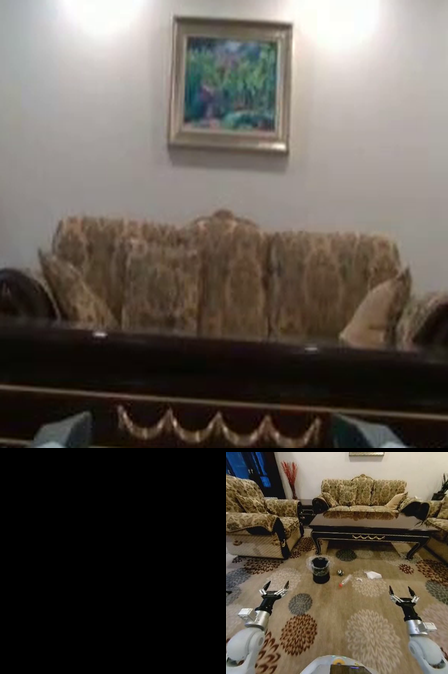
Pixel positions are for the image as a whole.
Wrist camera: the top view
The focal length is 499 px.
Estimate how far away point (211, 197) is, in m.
3.23
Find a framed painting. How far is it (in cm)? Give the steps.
Location: (230, 84)
Edges: (169, 82), (289, 88)
Apparent size = sqrt((289 - 169)^2 + (88 - 82)^2) = 120 px
Physical size: about 78.4 cm
Distance from the camera = focal length * physical size / apparent size = 499 * 78.4 / 120 = 326.0 cm
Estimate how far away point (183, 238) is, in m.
2.93
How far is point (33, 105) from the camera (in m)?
3.30
